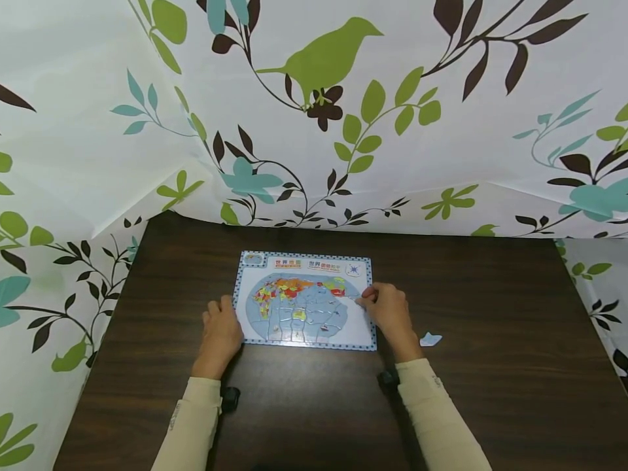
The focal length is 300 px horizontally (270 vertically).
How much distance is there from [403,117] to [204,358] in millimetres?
483

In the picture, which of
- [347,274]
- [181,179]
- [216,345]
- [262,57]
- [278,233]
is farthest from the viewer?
[278,233]

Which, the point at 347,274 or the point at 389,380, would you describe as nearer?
the point at 389,380

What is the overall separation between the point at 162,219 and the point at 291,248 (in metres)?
0.341

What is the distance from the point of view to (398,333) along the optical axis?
0.502m

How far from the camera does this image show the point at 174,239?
0.714 meters

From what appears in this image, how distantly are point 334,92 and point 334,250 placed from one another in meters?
0.451

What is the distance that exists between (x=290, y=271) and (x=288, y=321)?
122 mm

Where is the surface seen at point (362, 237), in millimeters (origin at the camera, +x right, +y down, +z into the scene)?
(120, 5, 756)

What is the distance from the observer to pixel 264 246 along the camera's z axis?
2.347 feet

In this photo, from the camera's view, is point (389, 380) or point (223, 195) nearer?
point (389, 380)

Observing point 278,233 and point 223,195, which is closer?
point 223,195

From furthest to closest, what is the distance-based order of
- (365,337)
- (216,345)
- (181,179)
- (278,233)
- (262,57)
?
1. (278,233)
2. (365,337)
3. (181,179)
4. (216,345)
5. (262,57)

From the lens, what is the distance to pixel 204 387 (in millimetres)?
439

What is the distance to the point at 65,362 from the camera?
18.56 inches

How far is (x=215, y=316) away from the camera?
21.46 inches

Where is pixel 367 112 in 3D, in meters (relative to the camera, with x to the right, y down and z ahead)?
(0.061, -0.157, 0.349)

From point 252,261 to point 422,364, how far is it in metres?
0.400

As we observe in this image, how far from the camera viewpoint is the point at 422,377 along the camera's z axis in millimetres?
459

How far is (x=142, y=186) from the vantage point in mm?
473

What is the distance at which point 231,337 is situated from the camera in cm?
50.5

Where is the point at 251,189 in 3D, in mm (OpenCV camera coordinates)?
(-106, -86, 500)

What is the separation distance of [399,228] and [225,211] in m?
0.399
